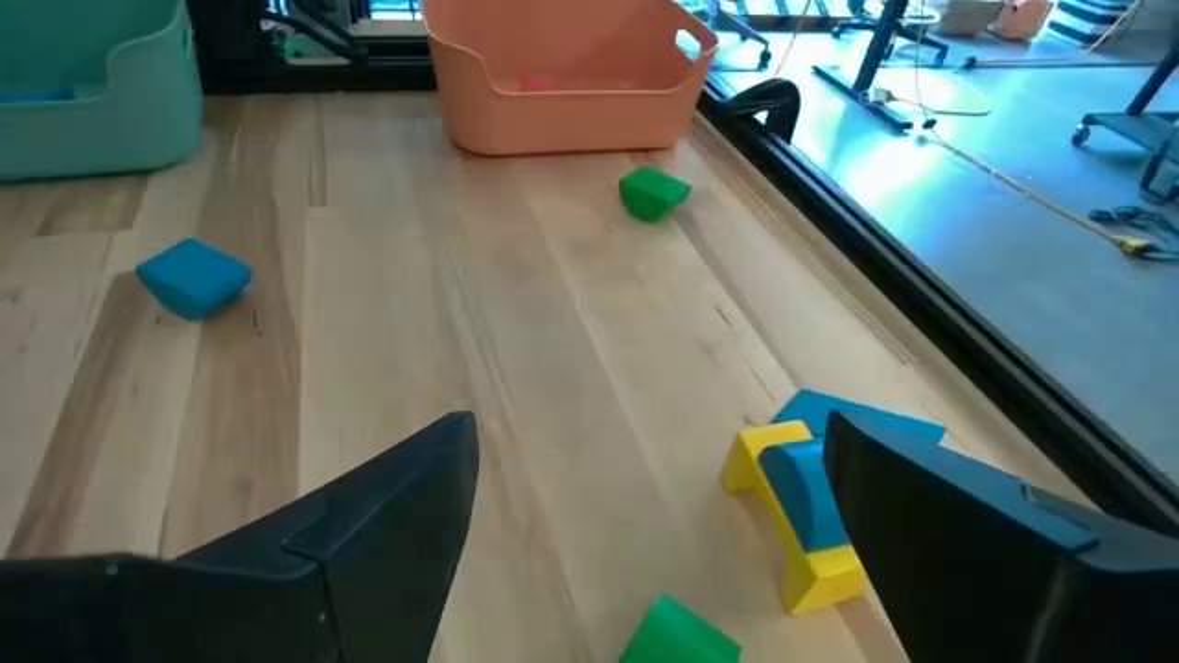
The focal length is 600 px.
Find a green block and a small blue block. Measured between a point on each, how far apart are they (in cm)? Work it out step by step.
Green block: at (653, 192), depth ≈ 37.2 cm
Small blue block: at (194, 277), depth ≈ 27.2 cm
Gap in the image plane ≈ 22.7 cm
Depth gap = 37.2 − 27.2 = 10.0 cm
Straight-line distance = √(gap in the image plane² + depth gap²) = √(22.7² + 10.0²) = 24.8 cm
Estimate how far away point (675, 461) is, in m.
0.252
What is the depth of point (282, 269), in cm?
31.3
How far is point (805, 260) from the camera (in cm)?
37.2
